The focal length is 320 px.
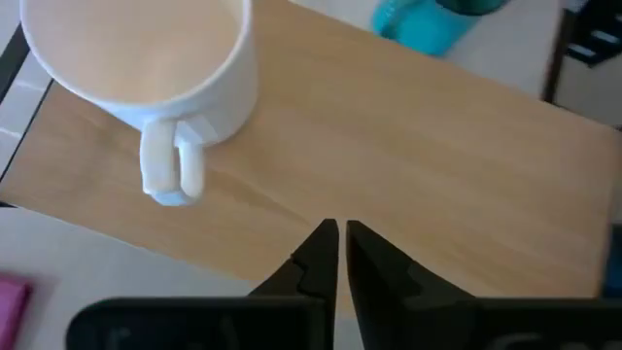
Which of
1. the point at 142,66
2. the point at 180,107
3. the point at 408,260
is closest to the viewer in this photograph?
the point at 408,260

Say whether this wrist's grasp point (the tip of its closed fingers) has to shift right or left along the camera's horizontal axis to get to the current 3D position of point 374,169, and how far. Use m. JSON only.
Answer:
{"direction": "right", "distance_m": 0.032}

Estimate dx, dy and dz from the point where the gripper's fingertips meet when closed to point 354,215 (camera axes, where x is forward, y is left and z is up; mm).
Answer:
(103, -17, -6)

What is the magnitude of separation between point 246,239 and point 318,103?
0.339 feet

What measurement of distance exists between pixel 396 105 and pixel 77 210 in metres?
0.22

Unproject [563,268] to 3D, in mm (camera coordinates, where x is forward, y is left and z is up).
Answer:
(223, -179, -65)

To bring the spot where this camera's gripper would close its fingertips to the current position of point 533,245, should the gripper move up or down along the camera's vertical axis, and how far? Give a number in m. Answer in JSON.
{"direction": "down", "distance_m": 0.029}

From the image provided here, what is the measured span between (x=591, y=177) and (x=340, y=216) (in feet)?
0.63

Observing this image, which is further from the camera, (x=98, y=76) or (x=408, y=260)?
(x=98, y=76)

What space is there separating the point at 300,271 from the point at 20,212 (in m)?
0.41

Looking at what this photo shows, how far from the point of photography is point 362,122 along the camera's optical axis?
0.22 meters

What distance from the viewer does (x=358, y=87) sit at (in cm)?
21.9

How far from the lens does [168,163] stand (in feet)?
0.44

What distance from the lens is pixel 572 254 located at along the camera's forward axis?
0.23 meters

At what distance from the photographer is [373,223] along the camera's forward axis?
214 millimetres

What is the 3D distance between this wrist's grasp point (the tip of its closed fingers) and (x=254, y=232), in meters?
0.11

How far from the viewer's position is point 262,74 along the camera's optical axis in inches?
8.46

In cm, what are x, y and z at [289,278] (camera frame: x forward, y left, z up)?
(6.5, 0.5, -2.1)

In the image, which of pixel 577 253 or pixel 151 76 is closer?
pixel 151 76

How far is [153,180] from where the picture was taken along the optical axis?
0.13 m

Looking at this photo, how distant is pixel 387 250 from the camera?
0.08 m

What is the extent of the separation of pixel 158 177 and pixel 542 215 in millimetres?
252

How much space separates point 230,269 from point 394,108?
155 millimetres

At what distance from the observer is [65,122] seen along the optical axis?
200 mm

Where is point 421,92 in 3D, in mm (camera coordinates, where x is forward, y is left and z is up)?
(224, -77, 61)

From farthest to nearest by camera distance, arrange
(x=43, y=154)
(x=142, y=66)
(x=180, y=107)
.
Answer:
(x=43, y=154) > (x=142, y=66) > (x=180, y=107)

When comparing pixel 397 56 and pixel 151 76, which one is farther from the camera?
pixel 397 56
